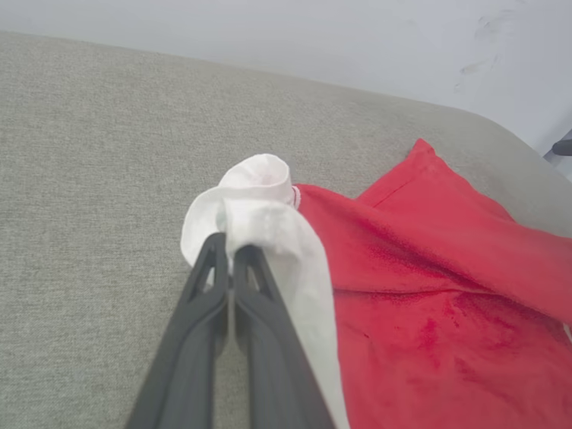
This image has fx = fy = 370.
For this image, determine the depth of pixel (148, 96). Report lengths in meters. 0.330 m
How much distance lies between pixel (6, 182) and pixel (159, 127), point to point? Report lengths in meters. 0.123 m
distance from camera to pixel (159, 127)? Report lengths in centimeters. 29.9 cm
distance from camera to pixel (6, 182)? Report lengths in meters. 0.210 m
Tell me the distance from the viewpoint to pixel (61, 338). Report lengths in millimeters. 169 mm
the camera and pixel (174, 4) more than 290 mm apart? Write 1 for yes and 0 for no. 1
